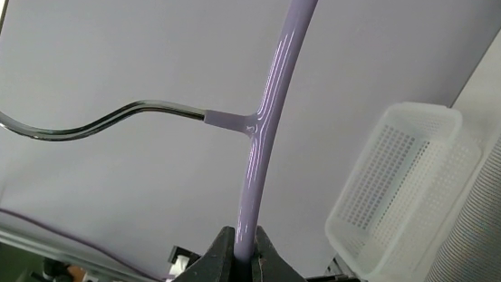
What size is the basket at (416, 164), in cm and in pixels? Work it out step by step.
Actual size ≈ 35.2 cm
Edge pixels: (355, 271), (447, 108)
Size in pixels = √((447 - 355)² + (271 - 108)²) = 187 px
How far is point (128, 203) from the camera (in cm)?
86.9
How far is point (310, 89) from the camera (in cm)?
81.9
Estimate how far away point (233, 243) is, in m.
0.119
